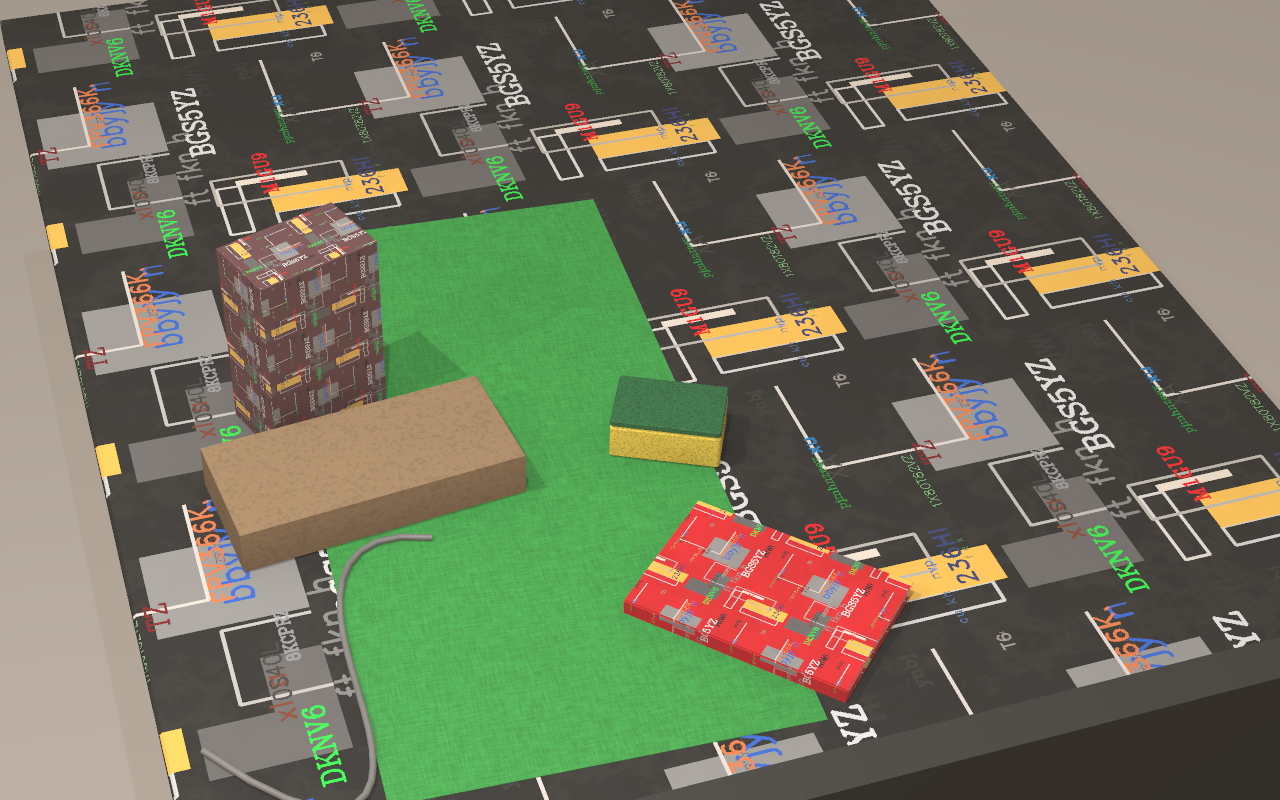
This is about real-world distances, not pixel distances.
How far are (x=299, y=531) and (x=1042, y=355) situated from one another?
0.631 m

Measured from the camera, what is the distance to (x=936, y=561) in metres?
1.567

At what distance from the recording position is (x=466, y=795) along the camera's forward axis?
1389 millimetres

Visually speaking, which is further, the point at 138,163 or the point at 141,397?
the point at 138,163

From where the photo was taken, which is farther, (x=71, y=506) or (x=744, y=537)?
(x=71, y=506)

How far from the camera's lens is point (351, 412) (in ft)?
5.293

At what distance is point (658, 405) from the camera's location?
5.357 ft

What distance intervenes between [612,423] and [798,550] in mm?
177

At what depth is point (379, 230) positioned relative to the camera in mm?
1853

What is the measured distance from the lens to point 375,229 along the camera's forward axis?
1854mm

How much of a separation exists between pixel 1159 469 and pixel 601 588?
45.4cm

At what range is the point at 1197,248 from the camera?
303.9 centimetres

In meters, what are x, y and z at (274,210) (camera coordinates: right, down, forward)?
(-0.321, -0.166, 1.871)

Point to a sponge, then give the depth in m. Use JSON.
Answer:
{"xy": [668, 421], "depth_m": 1.619}

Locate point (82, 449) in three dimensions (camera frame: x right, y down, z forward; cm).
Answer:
(-69.1, 6.1, 264.1)

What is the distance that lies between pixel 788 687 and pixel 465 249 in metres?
0.553

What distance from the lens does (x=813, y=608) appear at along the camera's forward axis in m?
1.509

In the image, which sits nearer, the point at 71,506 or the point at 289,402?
the point at 289,402
